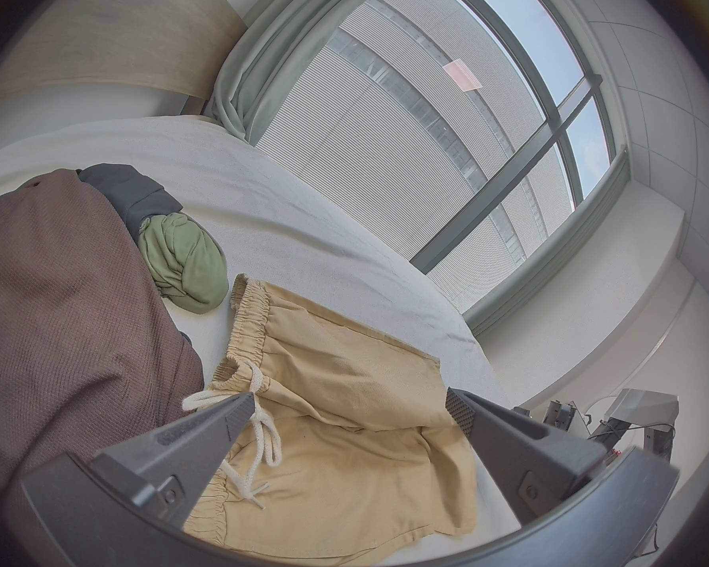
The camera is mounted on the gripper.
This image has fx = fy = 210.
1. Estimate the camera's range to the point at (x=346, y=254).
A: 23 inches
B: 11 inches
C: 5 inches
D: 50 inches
A: 23 inches
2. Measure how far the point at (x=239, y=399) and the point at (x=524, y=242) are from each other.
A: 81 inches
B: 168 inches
A: 81 inches
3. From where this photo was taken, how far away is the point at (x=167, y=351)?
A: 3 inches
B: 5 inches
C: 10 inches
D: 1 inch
B: 5 inches
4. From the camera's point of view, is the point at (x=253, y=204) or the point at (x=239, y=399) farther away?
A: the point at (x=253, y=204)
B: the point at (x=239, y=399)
A: the point at (x=253, y=204)
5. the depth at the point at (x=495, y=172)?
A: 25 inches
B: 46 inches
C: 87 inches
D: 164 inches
B: 46 inches
